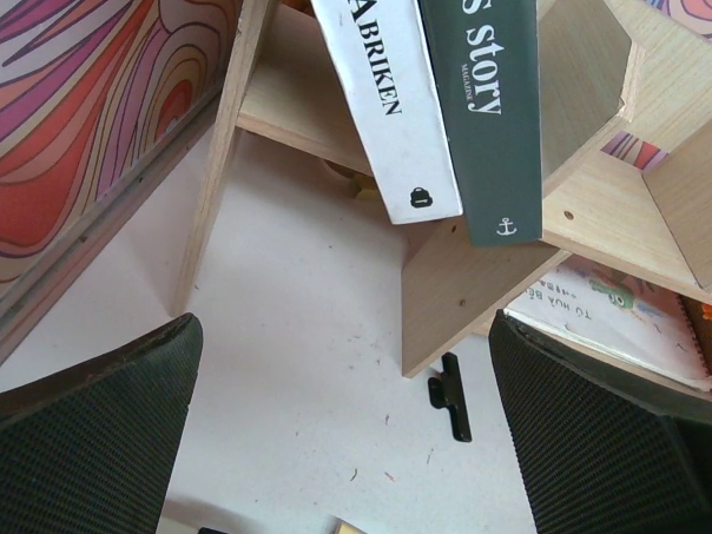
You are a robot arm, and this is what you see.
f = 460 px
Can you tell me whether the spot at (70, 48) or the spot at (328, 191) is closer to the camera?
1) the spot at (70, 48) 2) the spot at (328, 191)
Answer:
1) the spot at (70, 48)
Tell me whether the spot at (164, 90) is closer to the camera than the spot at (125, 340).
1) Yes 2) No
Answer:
2) No
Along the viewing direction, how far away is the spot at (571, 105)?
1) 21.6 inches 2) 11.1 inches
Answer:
2) 11.1 inches
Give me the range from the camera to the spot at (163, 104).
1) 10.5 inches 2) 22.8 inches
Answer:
2) 22.8 inches
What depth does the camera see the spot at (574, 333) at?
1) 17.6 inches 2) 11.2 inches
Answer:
1) 17.6 inches
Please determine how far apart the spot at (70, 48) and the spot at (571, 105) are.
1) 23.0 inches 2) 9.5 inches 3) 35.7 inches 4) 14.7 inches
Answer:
4) 14.7 inches
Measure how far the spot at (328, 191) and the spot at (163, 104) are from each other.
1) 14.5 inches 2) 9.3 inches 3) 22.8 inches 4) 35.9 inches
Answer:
2) 9.3 inches
